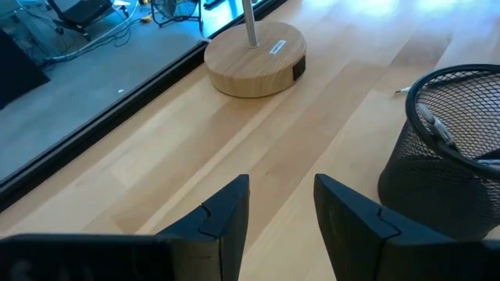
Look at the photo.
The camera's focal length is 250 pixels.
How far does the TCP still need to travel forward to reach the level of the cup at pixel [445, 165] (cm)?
3.2 centimetres

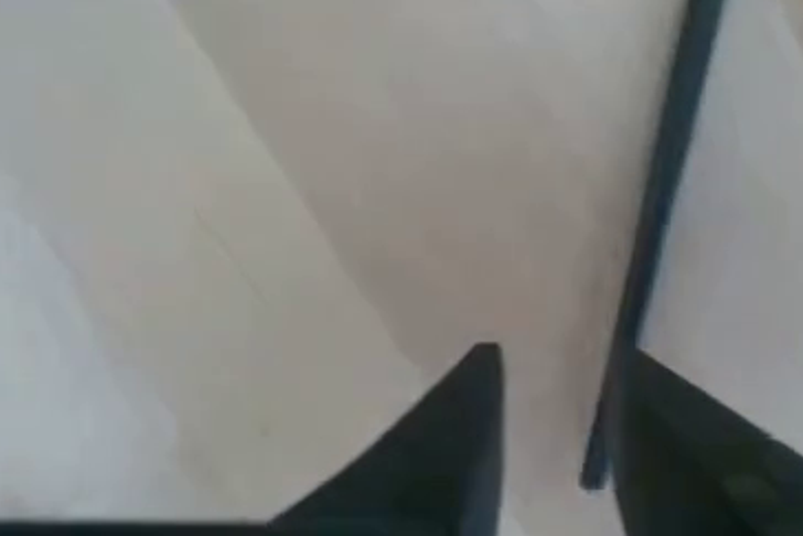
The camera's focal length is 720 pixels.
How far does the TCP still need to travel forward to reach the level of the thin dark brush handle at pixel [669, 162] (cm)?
3.4 centimetres

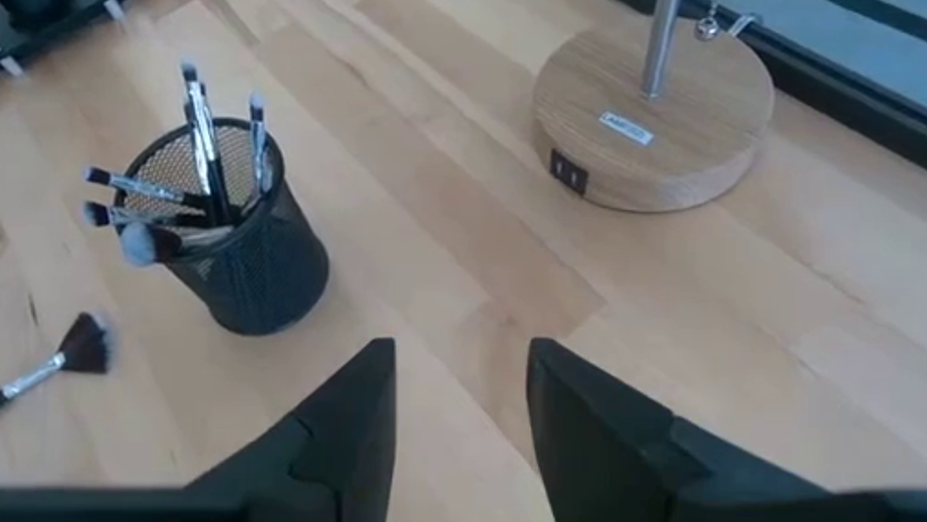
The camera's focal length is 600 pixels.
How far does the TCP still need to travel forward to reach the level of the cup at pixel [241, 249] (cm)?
18.3 centimetres

